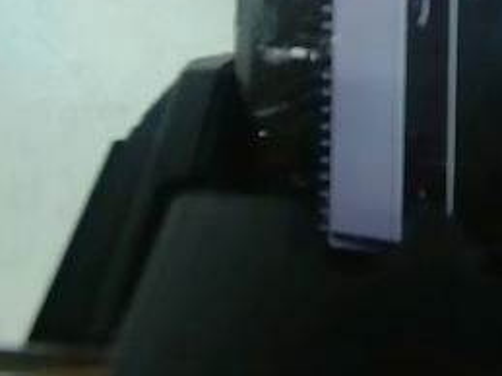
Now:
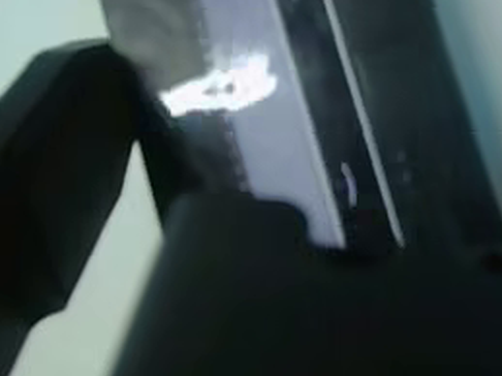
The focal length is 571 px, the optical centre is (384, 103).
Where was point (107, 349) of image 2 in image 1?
[143, 89]
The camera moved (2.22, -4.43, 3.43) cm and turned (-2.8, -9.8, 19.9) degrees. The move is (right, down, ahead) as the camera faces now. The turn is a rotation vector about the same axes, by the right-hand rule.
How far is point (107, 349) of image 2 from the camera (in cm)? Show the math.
Same point in image 1: (143, 89)
Lens distortion: small
Corrected for the turn = (143, 89) rotated by (2.8, 9.8, -19.9) degrees = (254, 125)
Parallax in y = 125 - 349 = -224 px
Pixels from centre = 125 - 103 = 22 px
Depth = (focal length * move down - pixels from centre * move ahead) / parallax = (571 * (-4.43) - 22 * 3.43) / (-224) = (-2529.53 - 75.46) / (-224) = -2604.99 / (-224) = 11.6 cm
